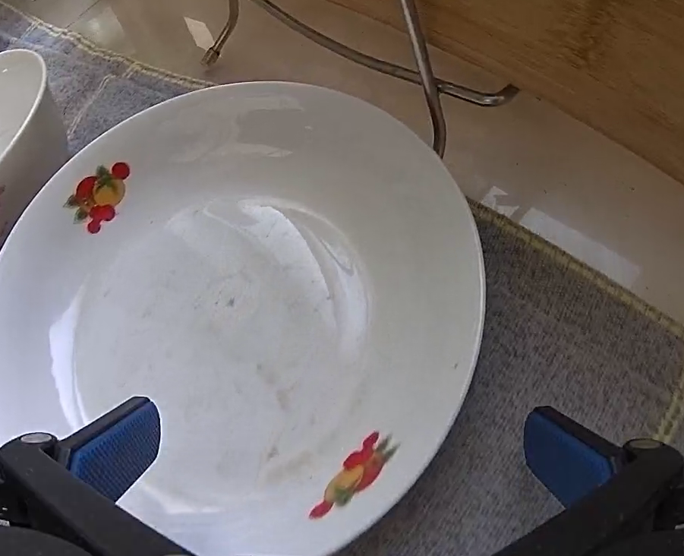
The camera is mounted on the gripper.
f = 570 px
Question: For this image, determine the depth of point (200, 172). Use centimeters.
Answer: around 22.0cm

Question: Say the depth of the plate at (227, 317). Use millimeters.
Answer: around 195mm

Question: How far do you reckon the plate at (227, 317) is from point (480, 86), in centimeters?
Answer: around 14.3cm

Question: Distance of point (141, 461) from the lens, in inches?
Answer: around 4.7in

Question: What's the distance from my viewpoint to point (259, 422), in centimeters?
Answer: around 17.5cm

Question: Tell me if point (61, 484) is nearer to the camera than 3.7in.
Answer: yes

